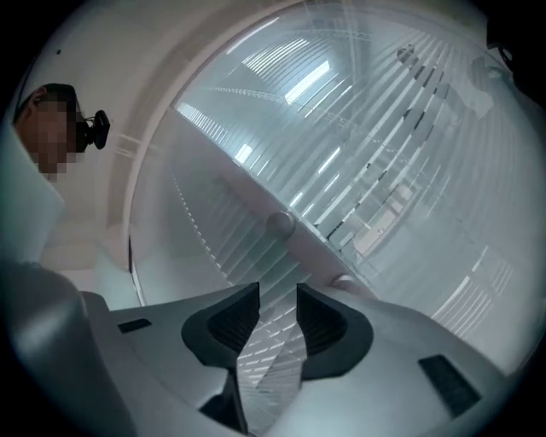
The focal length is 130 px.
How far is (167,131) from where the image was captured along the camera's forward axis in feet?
1.393
